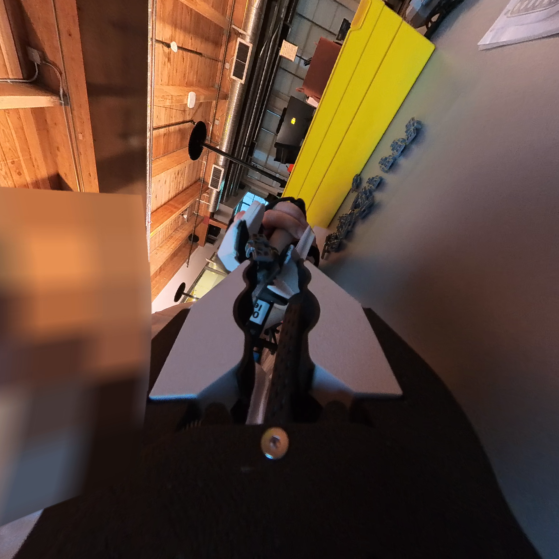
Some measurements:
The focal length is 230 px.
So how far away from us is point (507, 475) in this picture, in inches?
Point (507, 475) sits about 3.0 in away.

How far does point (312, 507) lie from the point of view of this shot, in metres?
The depth is 0.042 m.

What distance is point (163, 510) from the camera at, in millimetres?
41 mm from the camera.

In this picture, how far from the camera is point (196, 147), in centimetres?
About 259.1 cm from the camera.

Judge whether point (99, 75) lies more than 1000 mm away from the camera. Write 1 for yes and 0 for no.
1

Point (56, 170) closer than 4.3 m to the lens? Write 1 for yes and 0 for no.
1

